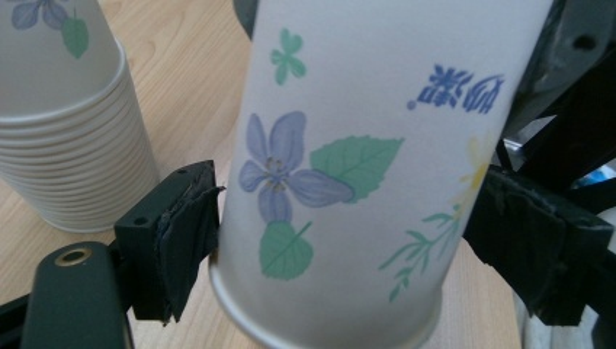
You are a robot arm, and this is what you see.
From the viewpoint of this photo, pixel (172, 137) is 24.4 centimeters away.
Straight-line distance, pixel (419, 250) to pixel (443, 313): 17.7 centimeters.
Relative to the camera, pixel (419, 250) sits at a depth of 6.1 centimeters.
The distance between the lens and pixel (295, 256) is 6.3 centimeters.
